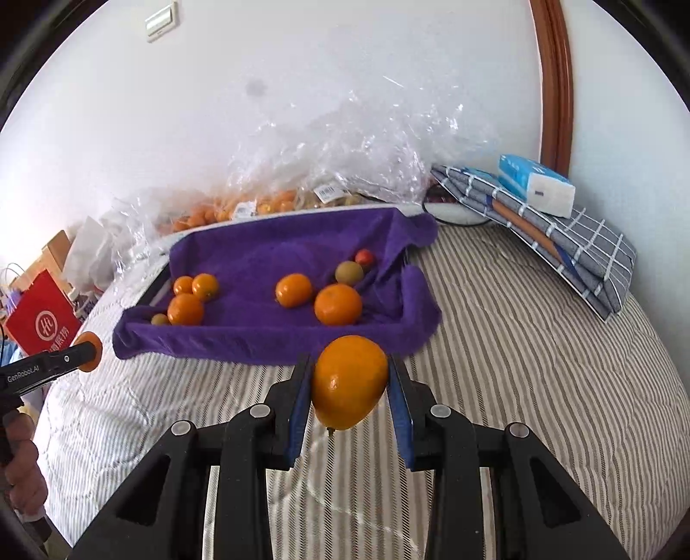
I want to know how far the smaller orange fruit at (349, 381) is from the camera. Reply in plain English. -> The photo places the smaller orange fruit at (349, 381) at a depth of 10.0 centimetres.
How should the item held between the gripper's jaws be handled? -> Gently, to avoid bruising it.
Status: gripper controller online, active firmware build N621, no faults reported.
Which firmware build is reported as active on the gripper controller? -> Build N621
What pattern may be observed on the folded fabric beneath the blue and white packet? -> The folded fabric bears a checked pattern of pale lines on a darker ground.
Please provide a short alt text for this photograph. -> A robotic gripper holds an orange fruit in front of a cloth with other fruits resting on it.
